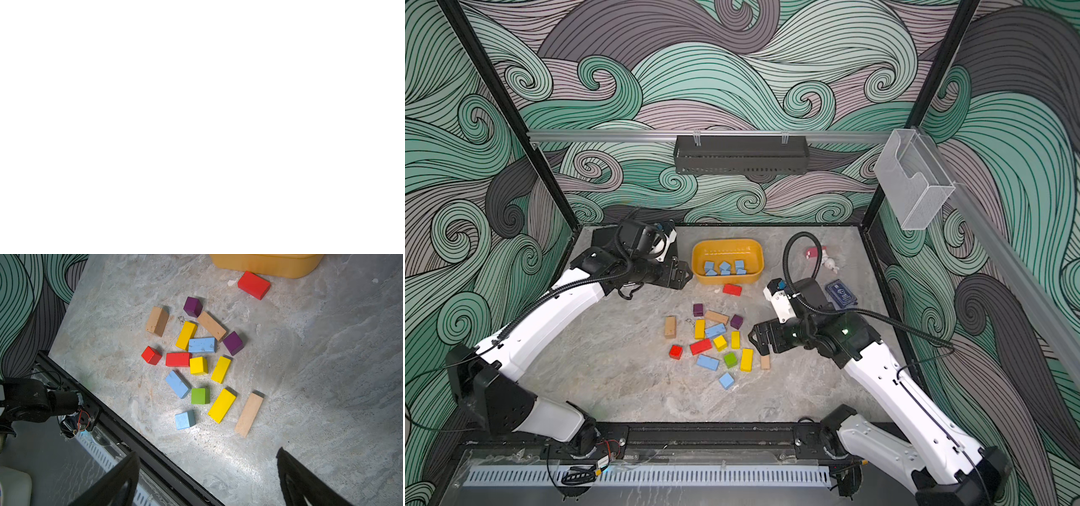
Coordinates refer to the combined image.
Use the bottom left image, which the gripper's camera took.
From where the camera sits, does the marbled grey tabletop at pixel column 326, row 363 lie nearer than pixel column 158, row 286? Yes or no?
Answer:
Yes
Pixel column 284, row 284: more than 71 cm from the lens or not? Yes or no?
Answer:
No
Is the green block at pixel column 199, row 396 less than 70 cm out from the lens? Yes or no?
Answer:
Yes
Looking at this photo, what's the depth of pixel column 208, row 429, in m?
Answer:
I'd say 0.300 m.
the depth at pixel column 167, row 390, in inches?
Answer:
Approximately 13.5 in.
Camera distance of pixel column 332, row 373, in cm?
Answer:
24.7 cm, roughly.
